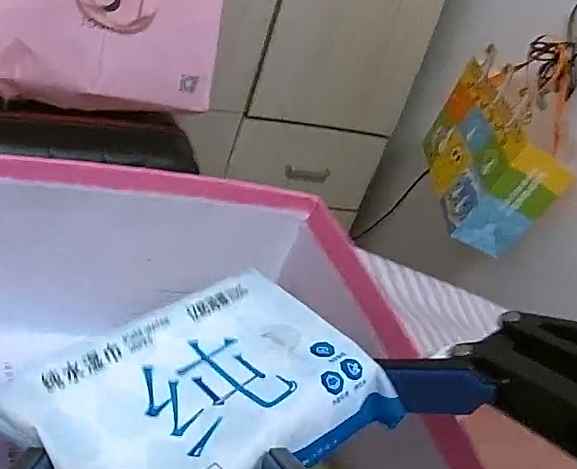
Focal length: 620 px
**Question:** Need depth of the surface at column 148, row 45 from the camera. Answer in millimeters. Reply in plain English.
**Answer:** In this image, the depth of the surface at column 148, row 45 is roughly 807 mm.

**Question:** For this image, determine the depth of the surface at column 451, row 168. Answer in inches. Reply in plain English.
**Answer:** Seen from the camera, the surface at column 451, row 168 lies at a depth of 38.1 in.

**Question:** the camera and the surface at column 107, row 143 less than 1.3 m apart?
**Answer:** yes

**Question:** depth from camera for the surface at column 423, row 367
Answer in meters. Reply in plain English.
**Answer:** From the lens, the surface at column 423, row 367 is about 0.190 m away.

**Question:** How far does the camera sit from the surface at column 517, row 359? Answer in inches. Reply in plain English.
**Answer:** The range from the camera to the surface at column 517, row 359 is 7.2 in.

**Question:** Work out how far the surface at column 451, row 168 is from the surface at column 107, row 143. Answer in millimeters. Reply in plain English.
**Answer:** The surface at column 107, row 143 lies at a distance from the surface at column 451, row 168 of about 530 mm.

